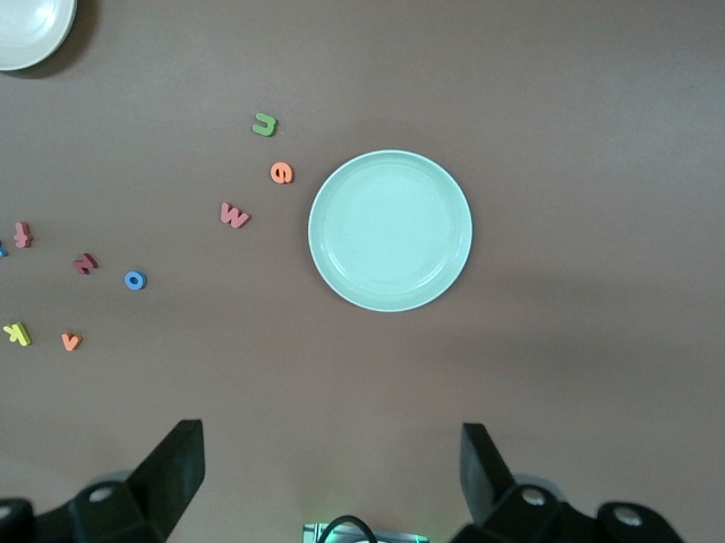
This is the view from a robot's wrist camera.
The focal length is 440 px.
[request] Camera-to-surface at (613, 59) range? Give it in millimetres. Just the number.
[reply] 496
[request] Estimate depth: the surface at (518, 261). Give it in millimetres. Just the number.
[reply] 558
[request] What distance separates the surface at (425, 74) from the camera? Give it in millimetres. Just the number.
[reply] 509
